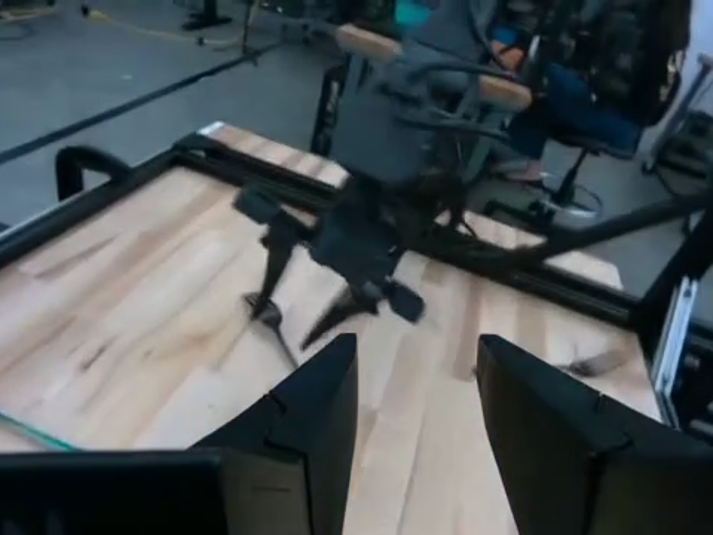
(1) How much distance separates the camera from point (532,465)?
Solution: 0.077 m
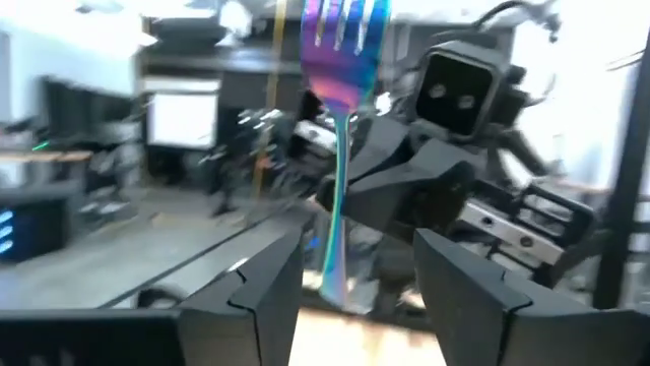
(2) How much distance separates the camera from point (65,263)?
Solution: 2.615 m
